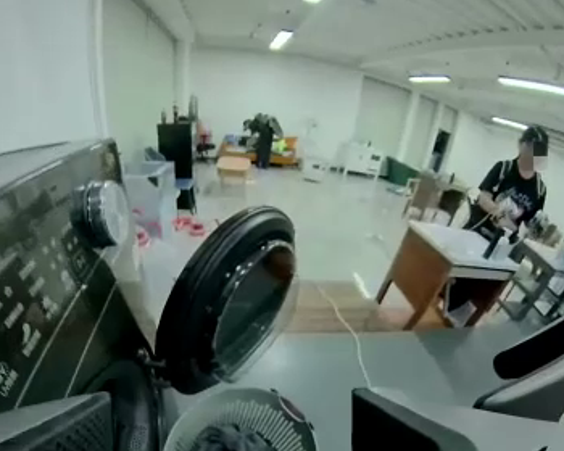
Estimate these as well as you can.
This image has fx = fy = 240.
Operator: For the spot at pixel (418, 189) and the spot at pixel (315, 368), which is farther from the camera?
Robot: the spot at pixel (418, 189)
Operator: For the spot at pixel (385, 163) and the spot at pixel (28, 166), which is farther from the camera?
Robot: the spot at pixel (385, 163)
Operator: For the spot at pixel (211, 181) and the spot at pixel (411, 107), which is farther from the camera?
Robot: the spot at pixel (411, 107)
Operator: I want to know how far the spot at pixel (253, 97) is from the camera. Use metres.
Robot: 5.34 meters
